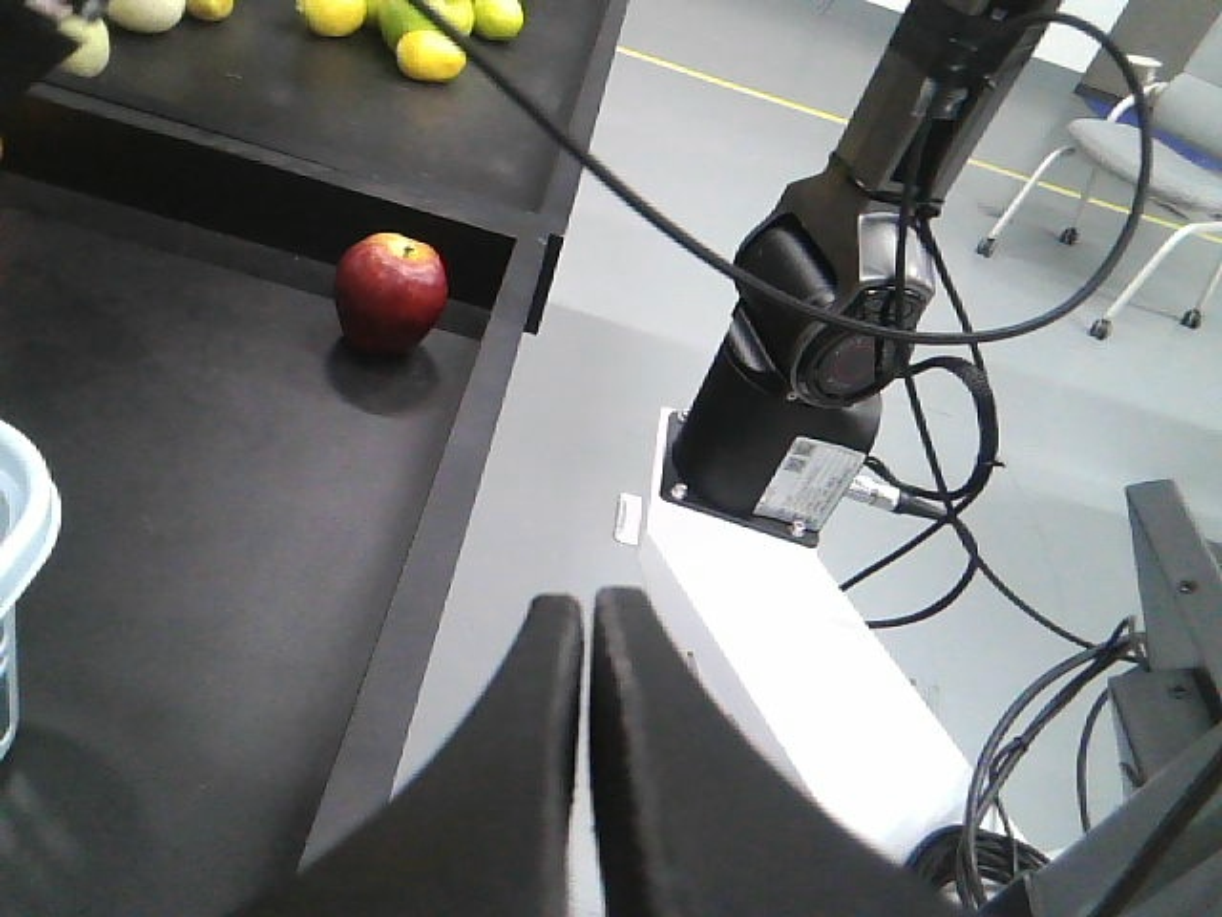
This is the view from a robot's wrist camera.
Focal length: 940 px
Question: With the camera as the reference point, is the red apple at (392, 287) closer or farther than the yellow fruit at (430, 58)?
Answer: closer

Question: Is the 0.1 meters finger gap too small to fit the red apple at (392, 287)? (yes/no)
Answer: no

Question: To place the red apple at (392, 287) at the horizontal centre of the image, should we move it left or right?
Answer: right

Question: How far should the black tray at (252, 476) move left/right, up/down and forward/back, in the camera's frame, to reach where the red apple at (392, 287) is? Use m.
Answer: right: 0.068 meters, then up: 0.123 meters, then forward: 0.070 meters

